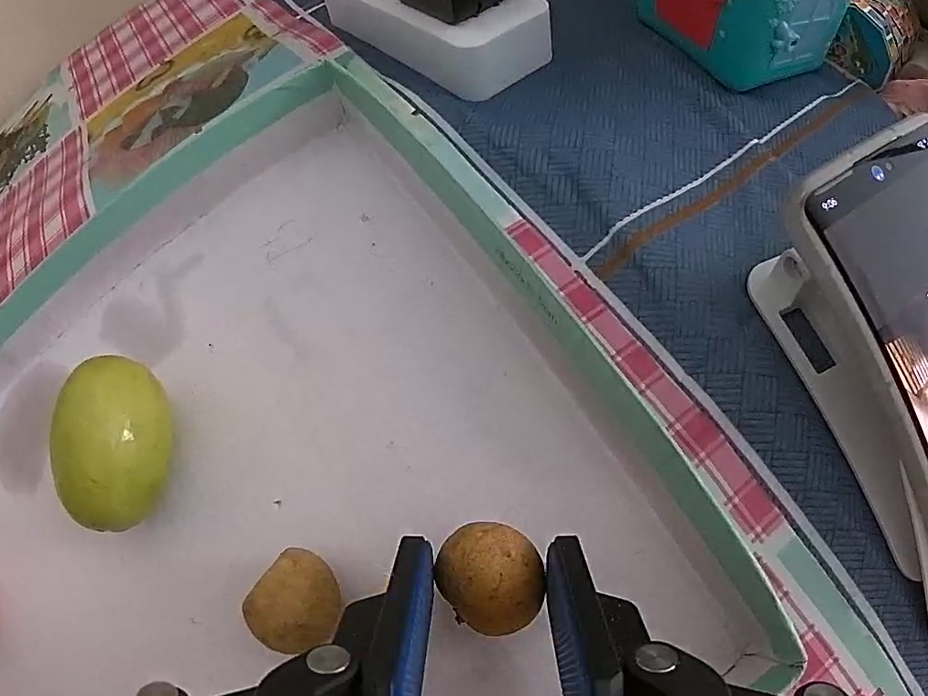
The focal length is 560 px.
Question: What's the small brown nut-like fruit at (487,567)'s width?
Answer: It measures about 22 mm.

